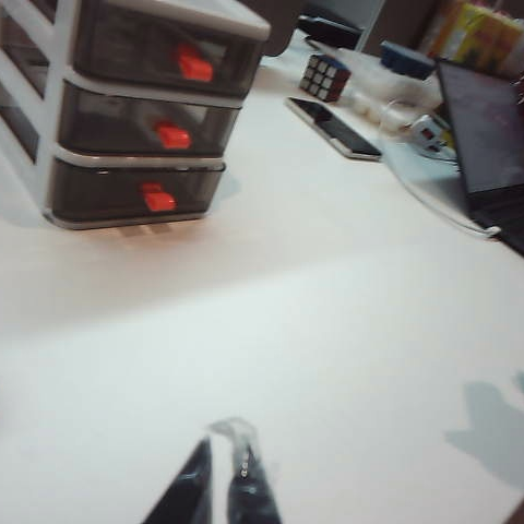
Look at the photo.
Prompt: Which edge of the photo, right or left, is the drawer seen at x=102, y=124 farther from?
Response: right

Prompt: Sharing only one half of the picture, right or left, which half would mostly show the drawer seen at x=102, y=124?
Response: left

